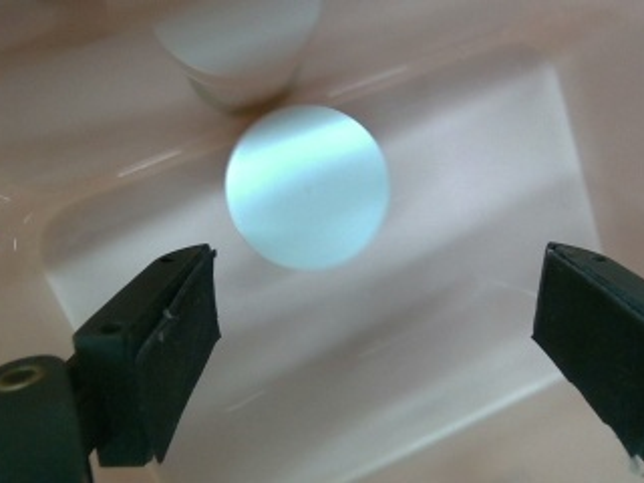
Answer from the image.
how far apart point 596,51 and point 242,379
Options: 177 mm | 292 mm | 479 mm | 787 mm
177 mm
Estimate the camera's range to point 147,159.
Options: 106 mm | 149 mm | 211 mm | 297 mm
149 mm
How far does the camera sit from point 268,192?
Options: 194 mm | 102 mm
102 mm
